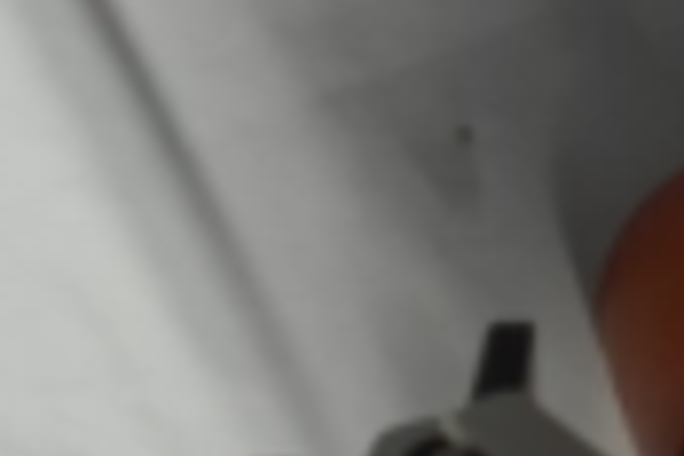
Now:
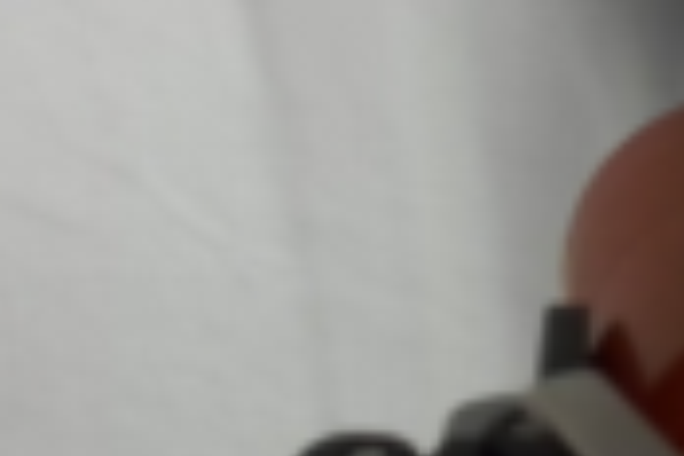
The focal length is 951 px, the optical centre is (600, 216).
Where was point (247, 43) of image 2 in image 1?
out of view
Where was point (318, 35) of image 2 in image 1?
out of view
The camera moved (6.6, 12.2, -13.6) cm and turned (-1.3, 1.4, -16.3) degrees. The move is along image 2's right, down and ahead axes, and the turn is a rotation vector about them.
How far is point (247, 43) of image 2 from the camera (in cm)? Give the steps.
Same point in image 1: out of view, so can't triangulate
Depth by eye ~ 36.6 cm
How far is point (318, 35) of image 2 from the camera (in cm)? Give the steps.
Same point in image 1: out of view, so can't triangulate
Depth by eye ~ 36.4 cm
